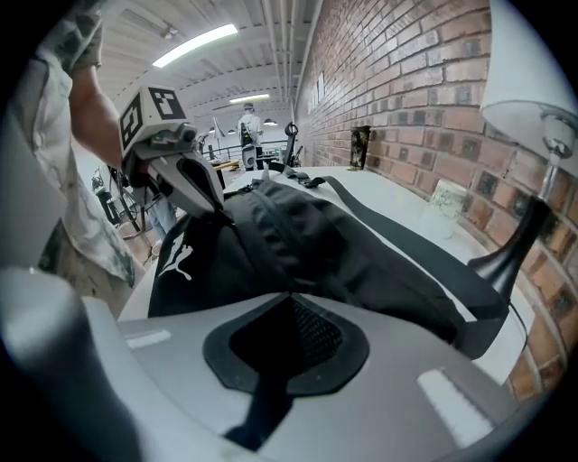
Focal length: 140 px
The actual distance between the spot at pixel (330, 147) and the bag at pixel (334, 244) is close to 128 cm.
Of the spot at pixel (336, 127) and the bag at pixel (334, 244), the lower depth value goes to the bag at pixel (334, 244).
The spot at pixel (222, 196) has a depth from the camera of 18 cm.
From where the picture was taken, the spot at pixel (330, 147) is about 111 cm away.
Of the two, the spot at pixel (179, 248) and the spot at pixel (292, 182), the farther is the spot at pixel (292, 182).
The camera sees the spot at pixel (355, 136) at a depth of 50 cm.
